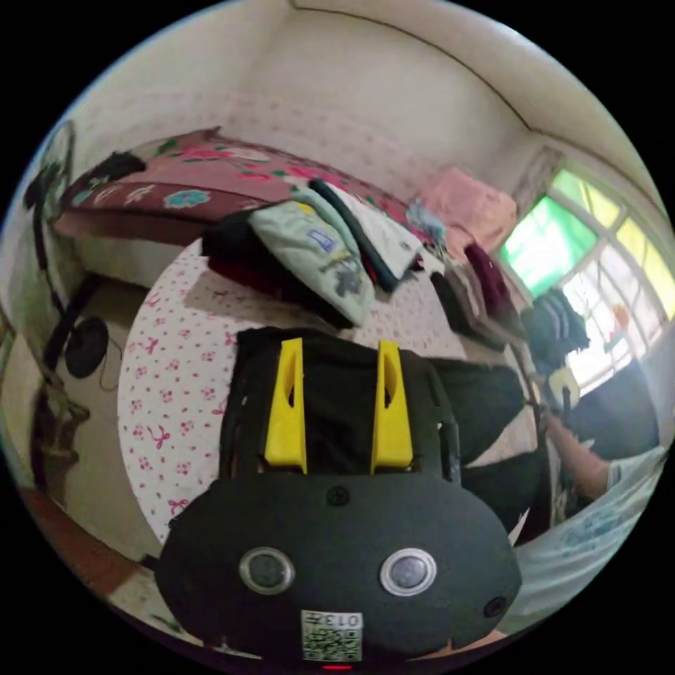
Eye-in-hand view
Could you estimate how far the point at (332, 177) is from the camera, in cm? Roughly 138.9 cm.
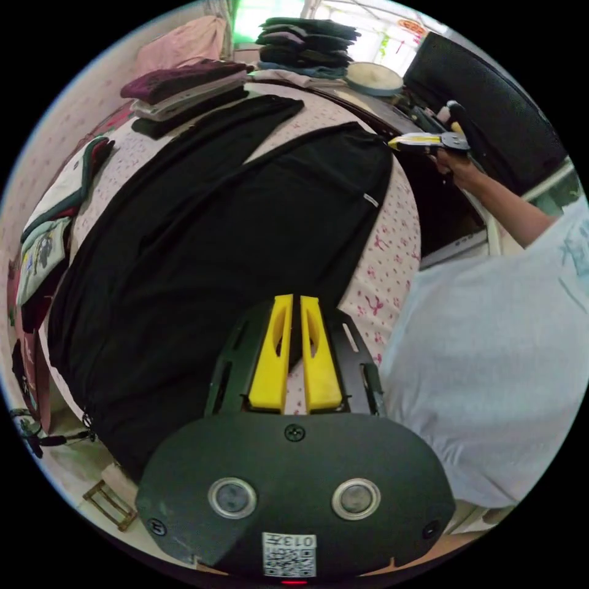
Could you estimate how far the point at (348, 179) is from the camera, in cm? Roughly 28.9 cm.
